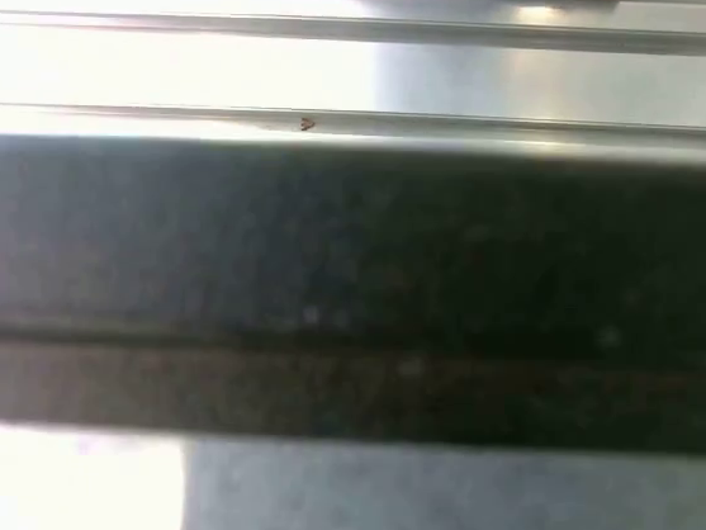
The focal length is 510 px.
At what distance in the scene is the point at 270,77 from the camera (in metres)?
0.20

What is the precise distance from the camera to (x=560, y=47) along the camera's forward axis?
8.18 inches

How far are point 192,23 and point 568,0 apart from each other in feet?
0.51

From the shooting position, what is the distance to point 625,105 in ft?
0.67

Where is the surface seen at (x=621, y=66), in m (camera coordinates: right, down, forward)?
(0.109, -0.080, 0.207)

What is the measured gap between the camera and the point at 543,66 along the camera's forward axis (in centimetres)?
20.7

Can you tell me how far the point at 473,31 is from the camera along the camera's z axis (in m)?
0.21

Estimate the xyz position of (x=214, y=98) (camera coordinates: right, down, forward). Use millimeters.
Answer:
(-56, -67, 203)

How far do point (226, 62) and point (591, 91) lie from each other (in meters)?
0.15

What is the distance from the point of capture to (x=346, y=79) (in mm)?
205

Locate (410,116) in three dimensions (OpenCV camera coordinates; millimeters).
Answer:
(23, -60, 205)

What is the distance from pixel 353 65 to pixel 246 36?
45 millimetres

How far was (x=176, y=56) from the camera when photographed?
0.669 feet

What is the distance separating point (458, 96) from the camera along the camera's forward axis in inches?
8.07

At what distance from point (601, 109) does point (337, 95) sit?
10.6cm

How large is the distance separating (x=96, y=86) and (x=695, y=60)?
0.24m

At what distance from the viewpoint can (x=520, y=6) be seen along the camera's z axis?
209mm

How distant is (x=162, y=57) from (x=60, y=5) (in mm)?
48
